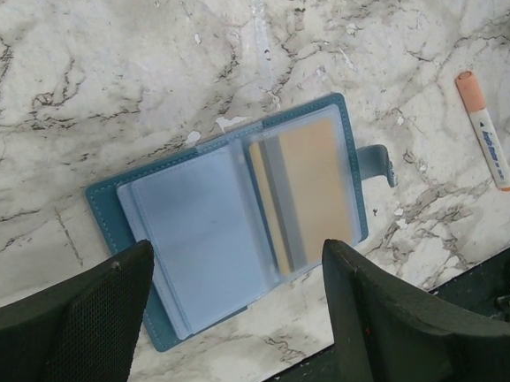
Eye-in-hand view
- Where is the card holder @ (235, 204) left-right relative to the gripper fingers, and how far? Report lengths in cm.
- 0.4 cm to the left
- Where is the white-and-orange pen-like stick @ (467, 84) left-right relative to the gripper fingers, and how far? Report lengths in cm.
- 16.5 cm to the right
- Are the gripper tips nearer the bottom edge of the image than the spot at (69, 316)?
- no
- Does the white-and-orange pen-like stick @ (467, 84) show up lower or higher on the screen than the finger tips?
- higher
